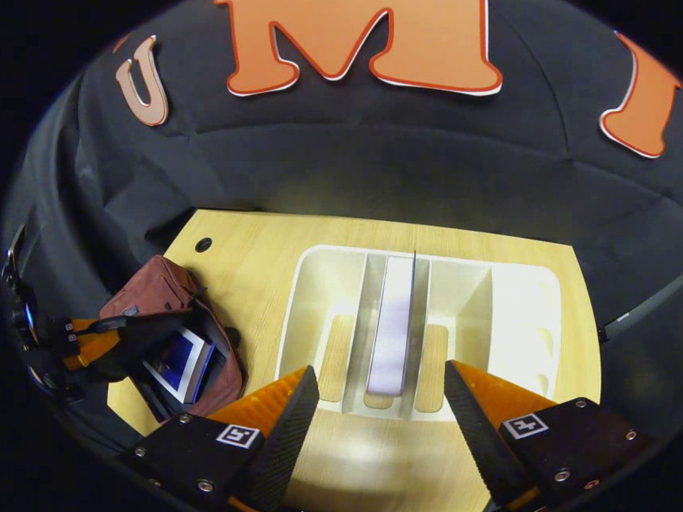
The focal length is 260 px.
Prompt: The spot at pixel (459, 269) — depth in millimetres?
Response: Somewhere near 298 millimetres.

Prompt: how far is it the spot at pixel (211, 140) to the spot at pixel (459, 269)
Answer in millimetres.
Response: About 490 millimetres apart.

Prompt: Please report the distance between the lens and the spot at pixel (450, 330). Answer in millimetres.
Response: Maybe 401 millimetres.

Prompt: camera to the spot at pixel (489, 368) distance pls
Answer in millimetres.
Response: That's 222 millimetres.

